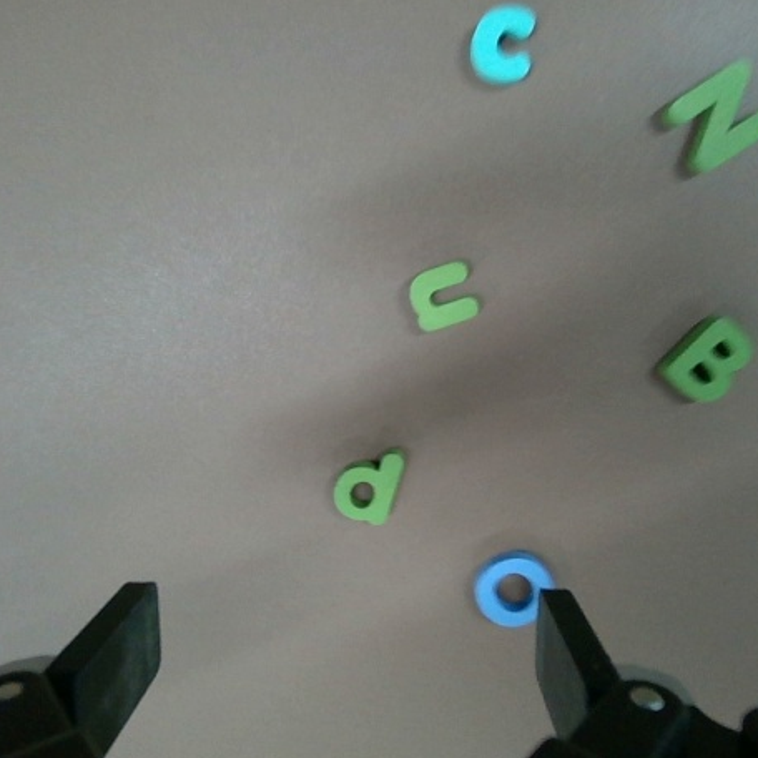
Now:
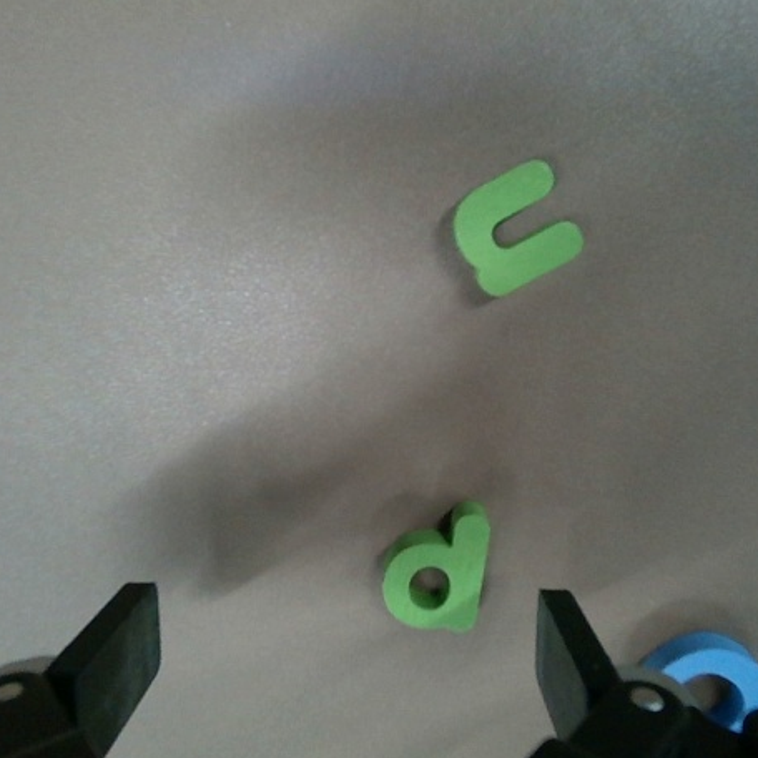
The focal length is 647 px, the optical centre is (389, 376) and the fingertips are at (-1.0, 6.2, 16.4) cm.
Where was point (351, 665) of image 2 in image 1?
[306, 542]
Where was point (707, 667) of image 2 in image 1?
[516, 570]
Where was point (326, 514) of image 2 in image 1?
[306, 444]
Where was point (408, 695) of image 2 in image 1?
[338, 563]
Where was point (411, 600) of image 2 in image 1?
[350, 501]
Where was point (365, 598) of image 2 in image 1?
[322, 498]
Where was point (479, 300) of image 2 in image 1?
[417, 332]
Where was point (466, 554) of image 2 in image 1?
[386, 477]
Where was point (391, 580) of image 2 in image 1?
[340, 488]
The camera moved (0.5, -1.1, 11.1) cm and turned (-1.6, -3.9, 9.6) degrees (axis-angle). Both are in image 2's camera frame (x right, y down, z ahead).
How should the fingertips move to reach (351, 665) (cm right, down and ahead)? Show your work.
In image 1: (306, 542)
Lens distortion: small
With the camera's turn undone = (306, 542) rotated by (1.6, 3.9, -9.6) degrees = (378, 530)
Shift in y = 530 − 665 = -135 px
Pixels from centre = 530 − 376 = 154 px
Depth = (focal length × move down − pixels from centre × move ahead) / shift = (647 × (-1.1) − 154 × 11.1) / (-135) = (-711.7 − 1709.4) / (-135) = -2421.1 / (-135) = 17.9 cm
Right of the camera = (x − centre x) × depth / focal length = (351 − 389) × 17.9 / 647 = -1.1 cm
Down from the camera = (y − centre y) × depth / focal length = (665 − 376) × 17.9 / 647 = 8.0 cm
Offset = (right, down, depth) − fingertips = (-1.1, 8.0, 17.9) − (-1.0, 6.2, 16.4) = (-0.1, 1.8, 1.5) cm
If I closed now, would that point be between the fingertips? no
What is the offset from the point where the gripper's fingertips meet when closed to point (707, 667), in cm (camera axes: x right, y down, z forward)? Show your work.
In image 1: (516, 570)
Lens distortion: small
With the camera's turn undone = (516, 570) rotated by (1.6, 3.9, -9.6) degrees = (591, 526)
Shift in y = 526 − 667 = -141 px
Pixels from centre = 526 − 376 = 150 px
Depth = (focal length × move down − pixels from centre × move ahead) / shift = (647 × (-1.1) − 150 × 11.1) / (-141) = (-711.7 − 1665) / (-141) = -2376.7 / (-141) = 16.9 cm
Right of the camera ≈ 8.4 cm
Down from the camera ≈ 7.7 cm
Offset = (right, down, depth) − fingertips = (8.4, 7.7, 16.9) − (-1.0, 6.2, 16.4) = (9.4, 1.5, 0.5) cm
If I closed now, would that point be between the fingertips? no
